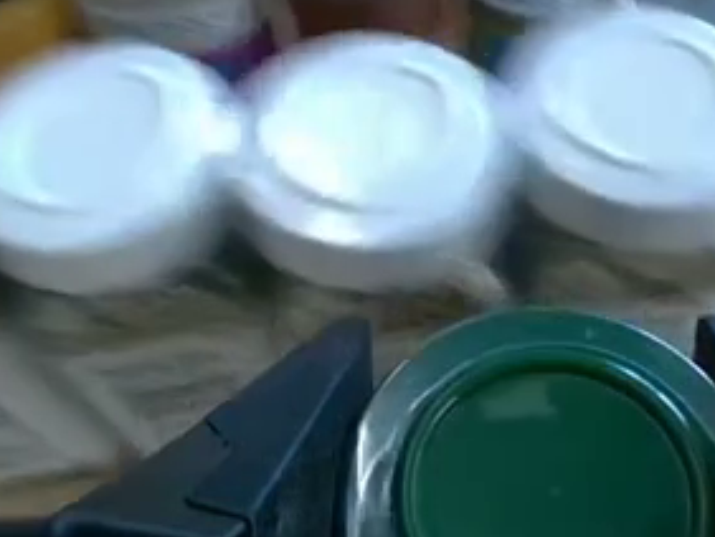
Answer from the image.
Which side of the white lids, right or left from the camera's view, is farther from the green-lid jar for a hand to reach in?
left

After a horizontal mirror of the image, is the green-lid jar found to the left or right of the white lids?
left

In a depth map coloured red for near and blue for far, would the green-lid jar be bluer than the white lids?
no

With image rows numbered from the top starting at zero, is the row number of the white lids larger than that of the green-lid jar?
no

